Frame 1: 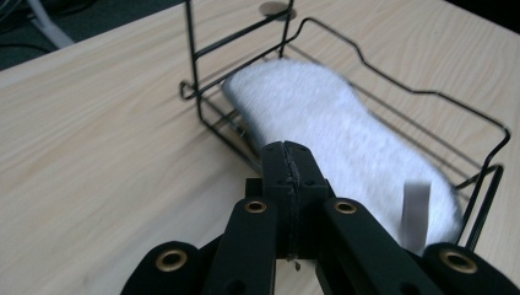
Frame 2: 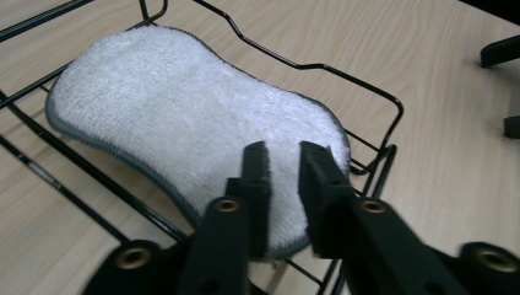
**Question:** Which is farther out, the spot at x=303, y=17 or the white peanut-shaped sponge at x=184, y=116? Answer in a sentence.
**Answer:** I think the spot at x=303, y=17.

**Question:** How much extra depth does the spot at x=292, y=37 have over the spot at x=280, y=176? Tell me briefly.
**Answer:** Around 15.9 cm deeper.

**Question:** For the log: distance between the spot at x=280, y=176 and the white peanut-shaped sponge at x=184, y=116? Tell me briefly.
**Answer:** Approximately 6.1 cm.

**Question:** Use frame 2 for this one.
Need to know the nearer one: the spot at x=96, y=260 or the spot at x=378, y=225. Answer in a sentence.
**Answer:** The spot at x=378, y=225 is closest.

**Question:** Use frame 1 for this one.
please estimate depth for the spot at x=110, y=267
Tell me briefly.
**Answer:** Around 15.8 cm.

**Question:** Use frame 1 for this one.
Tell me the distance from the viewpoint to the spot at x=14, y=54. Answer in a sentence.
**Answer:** The depth is 115.0 cm.

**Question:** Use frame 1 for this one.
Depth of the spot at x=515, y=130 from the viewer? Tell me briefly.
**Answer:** Close to 27.3 cm.

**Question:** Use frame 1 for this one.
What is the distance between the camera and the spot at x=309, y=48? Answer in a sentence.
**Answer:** It's roughly 30.6 cm from the lens.

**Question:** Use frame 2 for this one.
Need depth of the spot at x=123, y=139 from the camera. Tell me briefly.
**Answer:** Estimated at 12.8 cm.

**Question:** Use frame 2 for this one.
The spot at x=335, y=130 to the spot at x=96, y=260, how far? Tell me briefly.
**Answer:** roughly 14.7 cm

